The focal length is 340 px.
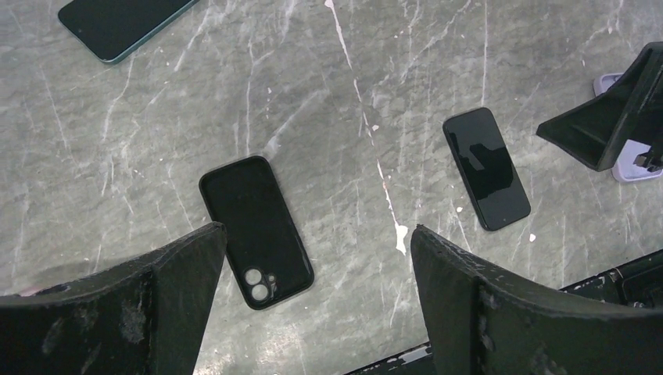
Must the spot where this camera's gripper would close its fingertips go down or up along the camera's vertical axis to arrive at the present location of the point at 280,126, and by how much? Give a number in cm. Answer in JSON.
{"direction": "up", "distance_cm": 8.7}

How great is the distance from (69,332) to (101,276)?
28 millimetres

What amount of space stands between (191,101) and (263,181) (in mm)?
116

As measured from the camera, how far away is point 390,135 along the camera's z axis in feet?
1.317

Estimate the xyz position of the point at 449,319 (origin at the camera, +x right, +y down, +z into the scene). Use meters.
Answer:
(0.035, 0.038, 0.100)

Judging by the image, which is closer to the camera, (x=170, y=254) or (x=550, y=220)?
(x=170, y=254)

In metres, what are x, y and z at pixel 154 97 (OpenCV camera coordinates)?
(-0.186, -0.098, 0.355)

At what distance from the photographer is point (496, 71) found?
1.445 feet

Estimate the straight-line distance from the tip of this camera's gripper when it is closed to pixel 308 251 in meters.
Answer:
0.225

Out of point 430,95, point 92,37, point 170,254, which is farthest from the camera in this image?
point 430,95

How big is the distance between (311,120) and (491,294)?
331 millimetres

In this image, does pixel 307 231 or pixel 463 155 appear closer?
pixel 307 231

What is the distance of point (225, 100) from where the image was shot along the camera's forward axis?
1.209 feet

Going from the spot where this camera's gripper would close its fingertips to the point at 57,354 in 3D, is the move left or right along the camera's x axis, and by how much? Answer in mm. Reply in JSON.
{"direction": "left", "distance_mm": 42}

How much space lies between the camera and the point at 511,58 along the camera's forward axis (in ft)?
1.468

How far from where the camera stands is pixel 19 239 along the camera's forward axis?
0.317 m

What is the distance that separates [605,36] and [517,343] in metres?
0.609

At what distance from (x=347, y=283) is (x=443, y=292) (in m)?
0.277

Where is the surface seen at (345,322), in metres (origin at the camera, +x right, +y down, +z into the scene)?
(0.016, 0.145, 0.368)

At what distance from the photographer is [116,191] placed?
0.338m

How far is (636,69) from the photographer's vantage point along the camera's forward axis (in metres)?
0.246

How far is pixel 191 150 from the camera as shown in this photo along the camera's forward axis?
356 mm

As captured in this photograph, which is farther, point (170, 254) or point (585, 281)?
point (585, 281)

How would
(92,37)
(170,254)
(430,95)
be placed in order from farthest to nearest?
(430,95) > (92,37) > (170,254)

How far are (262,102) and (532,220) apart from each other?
0.363m

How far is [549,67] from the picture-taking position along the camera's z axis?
0.458 metres

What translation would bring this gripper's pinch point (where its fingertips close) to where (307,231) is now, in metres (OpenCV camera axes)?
(-0.019, 0.029, 0.221)
